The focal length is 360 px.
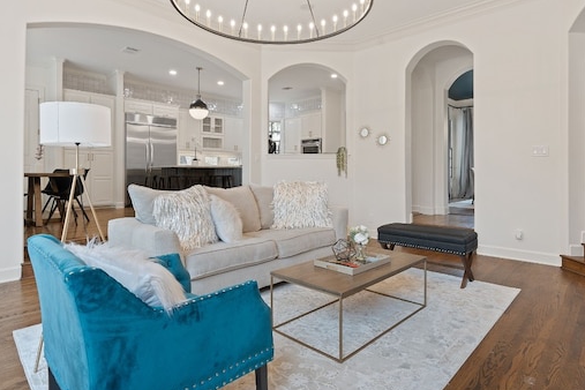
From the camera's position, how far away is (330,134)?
939cm

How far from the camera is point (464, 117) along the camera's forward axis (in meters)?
10.0

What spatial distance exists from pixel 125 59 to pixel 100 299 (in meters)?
7.09

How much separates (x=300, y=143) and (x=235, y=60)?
16.3ft

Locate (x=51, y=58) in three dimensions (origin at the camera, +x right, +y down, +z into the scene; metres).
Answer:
(-4.51, -2.57, 6.93)

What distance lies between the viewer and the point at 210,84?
8.81 meters

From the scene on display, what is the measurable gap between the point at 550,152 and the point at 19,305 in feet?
17.3

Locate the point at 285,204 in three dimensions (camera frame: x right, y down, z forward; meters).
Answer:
(-0.06, 0.10, 3.74)

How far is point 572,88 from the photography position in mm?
3691

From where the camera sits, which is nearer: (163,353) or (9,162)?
(163,353)

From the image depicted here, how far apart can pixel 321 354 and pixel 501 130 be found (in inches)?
143

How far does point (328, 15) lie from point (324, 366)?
4.28 meters

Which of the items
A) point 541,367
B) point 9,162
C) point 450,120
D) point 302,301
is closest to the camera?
point 541,367

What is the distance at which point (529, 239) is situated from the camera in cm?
409

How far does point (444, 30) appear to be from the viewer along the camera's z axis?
4703mm

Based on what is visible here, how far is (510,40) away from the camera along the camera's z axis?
415 cm

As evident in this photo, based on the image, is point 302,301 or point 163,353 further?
point 302,301

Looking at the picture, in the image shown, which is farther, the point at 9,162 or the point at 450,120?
the point at 450,120

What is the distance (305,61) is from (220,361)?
5.15 metres

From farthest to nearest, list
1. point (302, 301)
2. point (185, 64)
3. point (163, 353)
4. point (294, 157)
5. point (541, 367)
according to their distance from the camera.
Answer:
point (185, 64) > point (294, 157) > point (302, 301) > point (541, 367) > point (163, 353)

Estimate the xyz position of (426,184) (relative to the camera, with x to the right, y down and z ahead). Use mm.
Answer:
(2712, -225, 7140)

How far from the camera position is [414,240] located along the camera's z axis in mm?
3476

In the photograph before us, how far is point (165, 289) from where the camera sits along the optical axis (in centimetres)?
123
